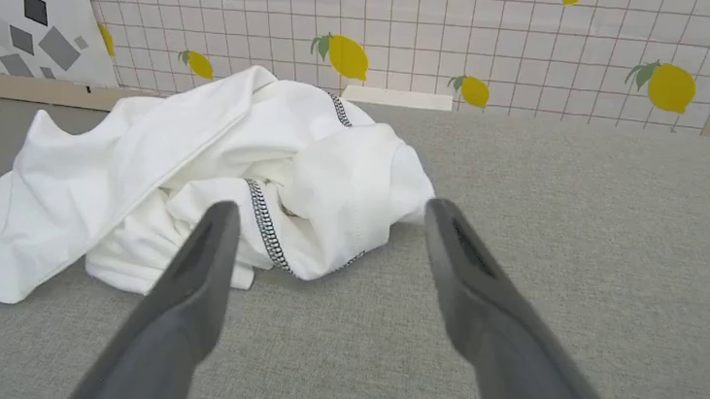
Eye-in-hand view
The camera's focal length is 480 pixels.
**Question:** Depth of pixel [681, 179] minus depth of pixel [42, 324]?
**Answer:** Around 113 millimetres deeper.

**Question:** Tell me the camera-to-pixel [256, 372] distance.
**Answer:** 232 millimetres from the camera.

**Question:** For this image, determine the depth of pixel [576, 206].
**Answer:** 335 millimetres.

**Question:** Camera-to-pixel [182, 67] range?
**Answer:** About 1033 millimetres.

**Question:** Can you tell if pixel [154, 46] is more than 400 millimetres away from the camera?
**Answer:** yes

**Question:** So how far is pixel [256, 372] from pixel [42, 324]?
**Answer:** It's about 130 millimetres.

